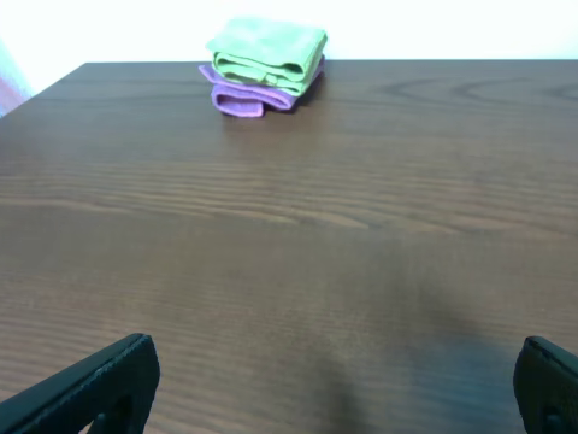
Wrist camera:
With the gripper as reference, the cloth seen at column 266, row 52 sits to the left.
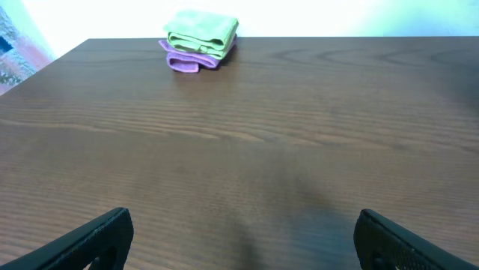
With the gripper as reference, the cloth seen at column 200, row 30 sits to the left.
